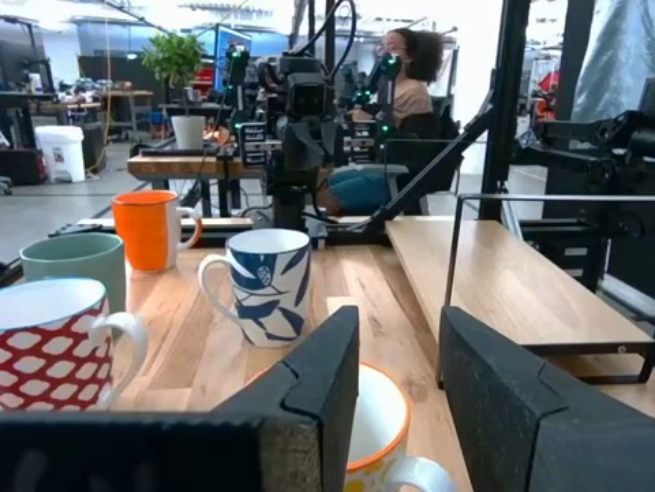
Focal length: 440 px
- distance left right from fingers to the white mug located at (x=381, y=466) in cm?
- 0.3 centimeters left
- to reach the red-patterned mug located at (x=36, y=325) do the jaws go right? Write 1 for yes and 0 for no.
- 0
- For the white mug located at (x=381, y=466), give the up-or-down offset from the gripper's boresight in the wrist image. Report lengths in cm.
- 9.2 centimeters down
- Distance of the blue-rimmed mug located at (x=266, y=258) from the lens in cm?
- 41.4 centimeters
- If the end effector travels 30 centimeters straight along where it's pointed, does it stop short of the red-patterned mug located at (x=36, y=325)? Write 1 for yes and 0 for no.
- 0
- how far till the fingertips are even with the white mug located at (x=381, y=466)
Report lengths in cm.
- 4.5 centimeters
- What direction, left or right, puts the gripper in line with the blue-rimmed mug located at (x=266, y=258)?
- Left
